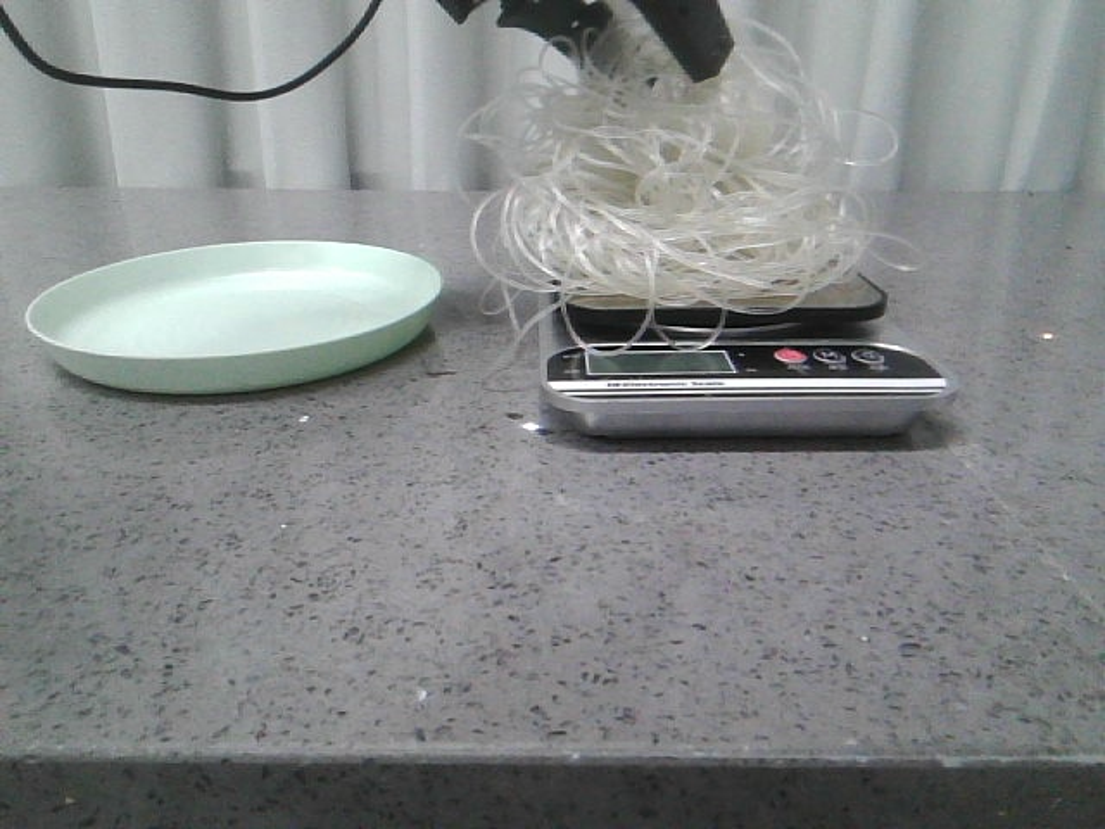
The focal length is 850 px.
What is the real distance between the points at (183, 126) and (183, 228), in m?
0.090
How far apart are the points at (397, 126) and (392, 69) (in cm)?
5.0
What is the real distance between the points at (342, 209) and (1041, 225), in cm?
64.0
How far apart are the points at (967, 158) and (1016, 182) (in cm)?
6.8
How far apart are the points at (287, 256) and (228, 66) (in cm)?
41.3
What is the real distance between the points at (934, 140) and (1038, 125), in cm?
9.3
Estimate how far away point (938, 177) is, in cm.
81.7
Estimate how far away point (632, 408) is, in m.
0.286
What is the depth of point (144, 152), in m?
0.756
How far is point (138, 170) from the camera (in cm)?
76.3
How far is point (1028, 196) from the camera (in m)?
0.761
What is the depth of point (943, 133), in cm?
80.7
